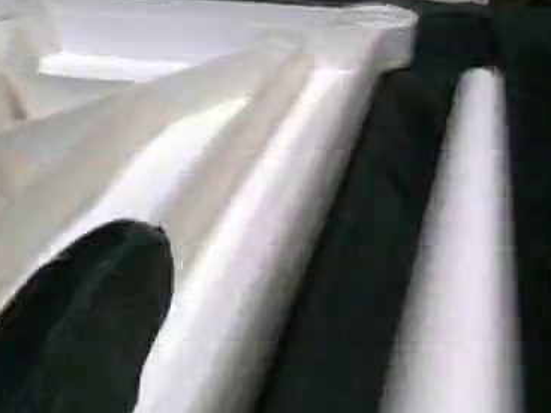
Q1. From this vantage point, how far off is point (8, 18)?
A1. 0.500 m.

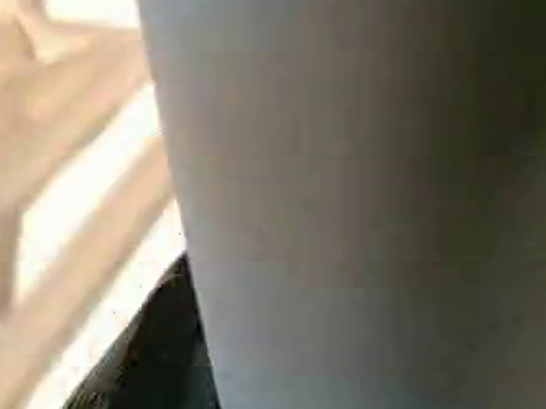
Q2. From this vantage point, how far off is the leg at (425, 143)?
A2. 0.042 m.

